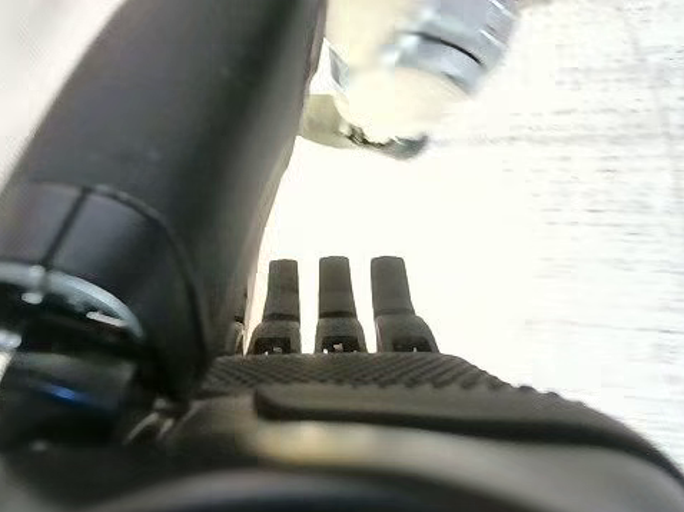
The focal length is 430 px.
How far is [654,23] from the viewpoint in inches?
23.87

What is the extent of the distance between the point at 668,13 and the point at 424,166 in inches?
13.35

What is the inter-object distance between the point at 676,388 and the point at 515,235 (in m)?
0.29

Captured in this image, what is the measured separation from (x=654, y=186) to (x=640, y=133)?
71 mm

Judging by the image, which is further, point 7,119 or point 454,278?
point 454,278

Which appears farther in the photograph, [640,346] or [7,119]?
[640,346]

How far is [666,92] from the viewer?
2.018ft

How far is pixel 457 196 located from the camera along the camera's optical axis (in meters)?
0.66

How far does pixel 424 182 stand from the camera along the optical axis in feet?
2.15

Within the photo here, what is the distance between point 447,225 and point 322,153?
21.2 centimetres

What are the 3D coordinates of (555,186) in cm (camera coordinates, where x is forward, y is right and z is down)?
(64.2, 28.3, -9.5)

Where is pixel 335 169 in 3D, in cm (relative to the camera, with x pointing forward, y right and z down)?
(66.7, -1.1, -13.4)

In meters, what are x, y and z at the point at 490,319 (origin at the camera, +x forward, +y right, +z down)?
(0.672, 0.208, 0.091)

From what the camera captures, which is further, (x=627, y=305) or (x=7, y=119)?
(x=627, y=305)

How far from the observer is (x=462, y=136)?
2.115 feet

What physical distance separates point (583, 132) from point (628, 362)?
317mm

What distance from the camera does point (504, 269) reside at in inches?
26.02

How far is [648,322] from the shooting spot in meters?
0.65

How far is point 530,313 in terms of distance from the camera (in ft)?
2.18

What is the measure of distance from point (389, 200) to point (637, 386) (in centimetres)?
41.5

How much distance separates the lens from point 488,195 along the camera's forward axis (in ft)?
2.14
